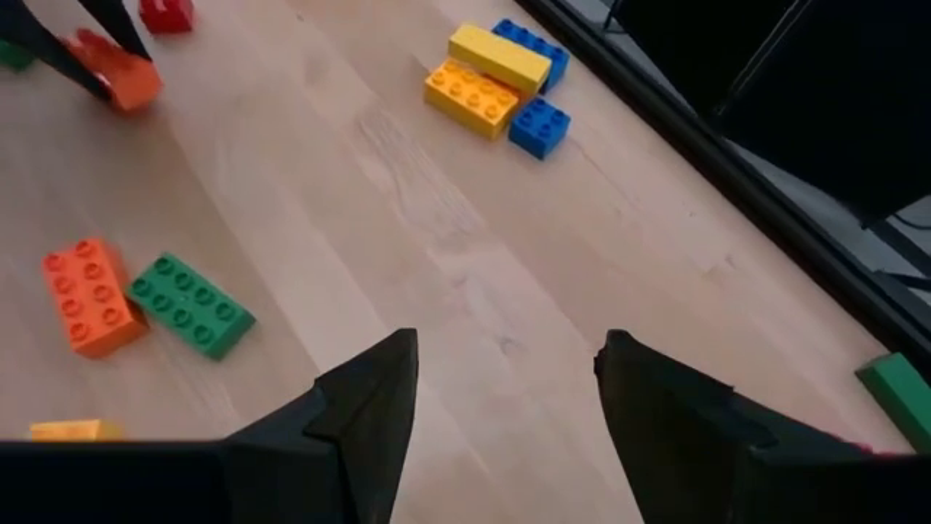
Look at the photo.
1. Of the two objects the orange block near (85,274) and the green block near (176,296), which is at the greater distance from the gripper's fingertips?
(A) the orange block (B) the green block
(A)
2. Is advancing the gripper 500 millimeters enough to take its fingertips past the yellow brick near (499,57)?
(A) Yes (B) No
(A)
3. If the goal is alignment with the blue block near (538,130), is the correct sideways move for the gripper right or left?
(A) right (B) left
(A)
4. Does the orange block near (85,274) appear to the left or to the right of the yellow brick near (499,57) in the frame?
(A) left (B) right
(A)
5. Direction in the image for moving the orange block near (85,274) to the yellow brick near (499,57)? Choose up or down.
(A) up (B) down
(A)
